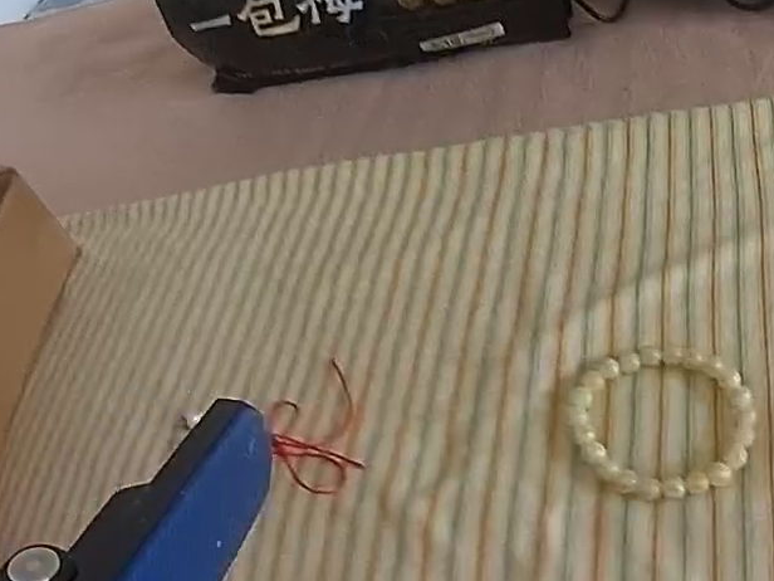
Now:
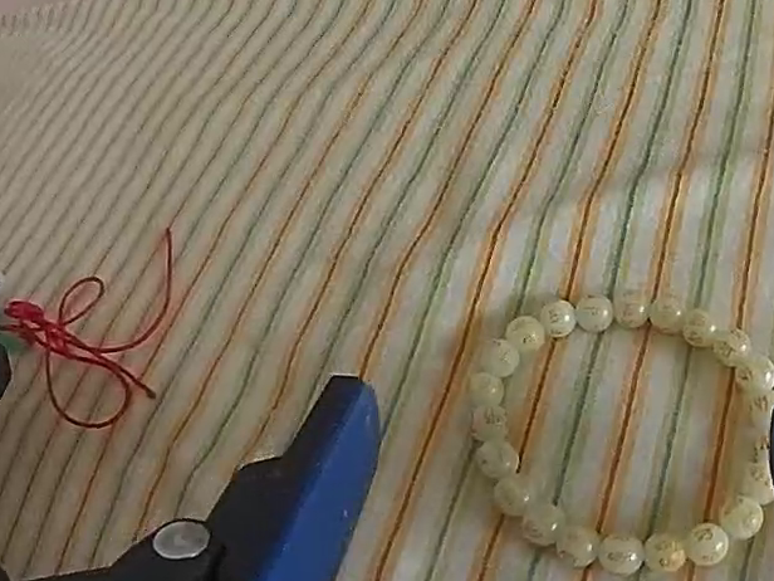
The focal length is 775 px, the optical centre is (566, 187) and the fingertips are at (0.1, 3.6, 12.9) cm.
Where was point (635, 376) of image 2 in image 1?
[661, 393]
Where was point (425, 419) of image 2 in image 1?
[545, 439]
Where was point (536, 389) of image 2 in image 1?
[606, 411]
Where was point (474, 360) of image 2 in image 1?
[567, 401]
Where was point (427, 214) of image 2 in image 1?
[514, 321]
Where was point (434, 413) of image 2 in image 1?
[549, 435]
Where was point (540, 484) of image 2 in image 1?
[620, 461]
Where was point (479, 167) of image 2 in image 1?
[538, 286]
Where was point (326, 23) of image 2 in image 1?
[397, 199]
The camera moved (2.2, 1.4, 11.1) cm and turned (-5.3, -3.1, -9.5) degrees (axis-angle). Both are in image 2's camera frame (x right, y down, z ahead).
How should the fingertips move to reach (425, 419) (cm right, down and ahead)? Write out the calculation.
In image 1: (545, 439)
Lens distortion: small
Corrected for the turn = (545, 439) rotated by (5.3, 3.1, 9.5) degrees = (552, 359)
Parallax in x = 552 - 425 = 127 px
Pixels from centre = 552 - 566 = -14 px
Depth = (focal length × move right - pixels from centre × move ahead) / parallax = (775 × 2.2 - (-14) × 11.1) / 127 = (1705 - (-155.4)) / 127 = 1860.4 / 127 = 14.6 cm
Right of the camera ≈ -2.8 cm
Down from the camera ≈ 4.6 cm
Offset = (right, down, depth) - fingertips = (-2.8, 4.6, 14.6) - (0.1, 3.6, 12.9) = (-2.9, 1.0, 1.7) cm
Between the fingers? maybe
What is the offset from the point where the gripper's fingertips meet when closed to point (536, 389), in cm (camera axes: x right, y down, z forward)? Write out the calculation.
In image 1: (606, 411)
Lens distortion: small
Corrected for the turn = (606, 411) rotated by (5.3, 3.1, 9.5) degrees = (616, 343)
Parallax in x = 616 - 536 = 80 px
Pixels from centre = 616 - 566 = 50 px
Depth = (focal length × move right - pixels from centre × move ahead) / parallax = (775 × 2.2 - 50 × 11.1) / 80 = (1705 - 555) / 80 = 1150 / 80 = 14.4 cm
Right of the camera = (x - centre x) × depth / focal length = (536 - 566) × 14.4 / 775 = -0.6 cm
Down from the camera = (y - centre y) × depth / focal length = (389 - 187) × 14.4 / 775 = 3.8 cm
Offset = (right, down, depth) - fingertips = (-0.6, 3.8, 14.4) - (0.1, 3.6, 12.9) = (-0.7, 0.2, 1.5) cm
Between the fingers? maybe
